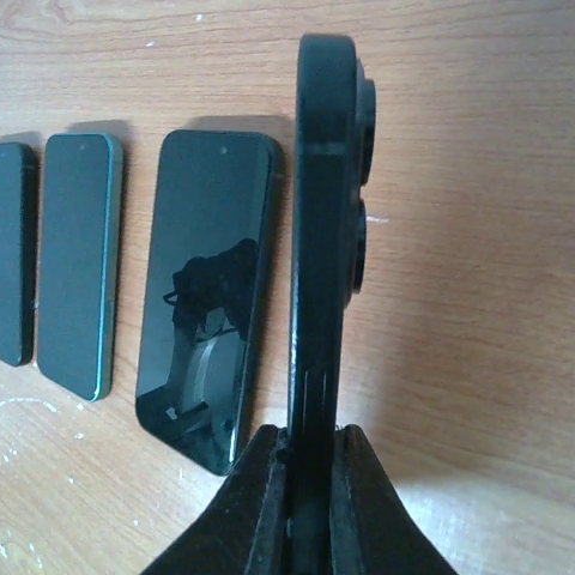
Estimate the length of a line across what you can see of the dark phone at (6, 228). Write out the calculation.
Real span ≈ 14.6 cm
Edges: (6, 143), (6, 362)
Span in pixels = 362 − 143 = 219 px
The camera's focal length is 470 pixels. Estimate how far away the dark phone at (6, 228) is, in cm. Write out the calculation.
Depth = focal length × real span ÷ span in pixels = 470 × 14.6 ÷ 219 = 31.3 cm
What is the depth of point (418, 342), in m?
0.16
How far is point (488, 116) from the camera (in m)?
0.14
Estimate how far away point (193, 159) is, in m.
0.21
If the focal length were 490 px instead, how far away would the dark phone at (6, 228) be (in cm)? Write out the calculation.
Depth = focal length × real span ÷ span in pixels = 490 × 14.6 ÷ 219 = 32.7 cm
